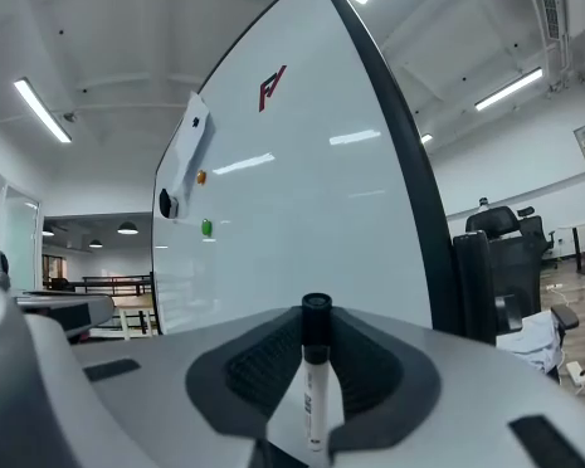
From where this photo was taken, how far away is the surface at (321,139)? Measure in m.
0.171 meters.
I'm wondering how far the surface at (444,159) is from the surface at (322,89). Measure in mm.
4875 millimeters.
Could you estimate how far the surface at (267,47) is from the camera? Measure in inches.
10.0 inches.
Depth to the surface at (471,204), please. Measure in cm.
289.4 centimeters.
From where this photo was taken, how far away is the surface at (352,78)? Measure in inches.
5.6 inches.
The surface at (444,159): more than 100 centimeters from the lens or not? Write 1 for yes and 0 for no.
1
